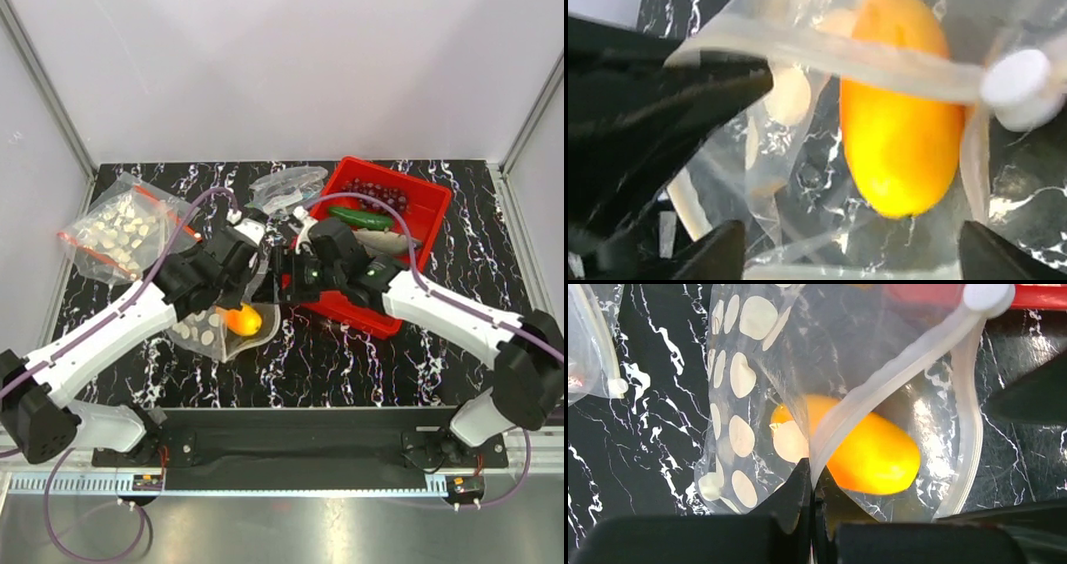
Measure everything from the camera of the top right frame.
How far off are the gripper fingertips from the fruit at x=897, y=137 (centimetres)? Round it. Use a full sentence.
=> The Euclidean distance from the gripper fingertips to the fruit at x=897, y=137 is 8 centimetres.
